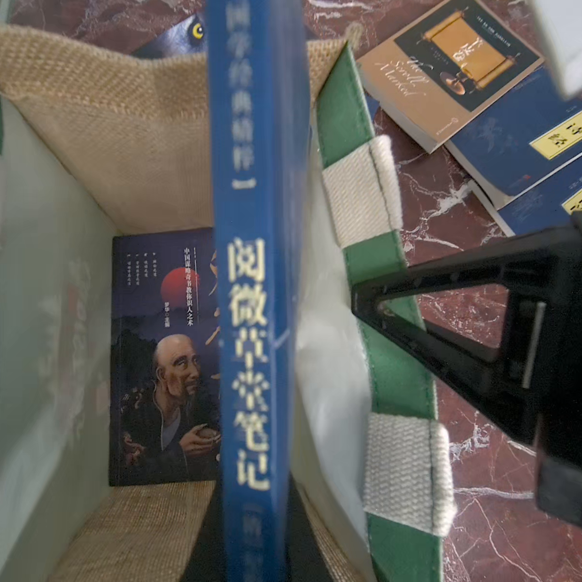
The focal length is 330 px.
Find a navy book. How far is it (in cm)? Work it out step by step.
Pixel: (528, 136)
Edges: (502, 97), (559, 170)
Span in pixels = √((559 - 502)² + (170 - 97)²) = 93 px
Actual span ≈ 11.4 cm
Depth = focal length · actual span / span in pixels = 330 · 11.4 / 93 = 40.5 cm
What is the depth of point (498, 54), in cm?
42.1
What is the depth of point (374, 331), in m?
0.16
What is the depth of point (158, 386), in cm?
29.0
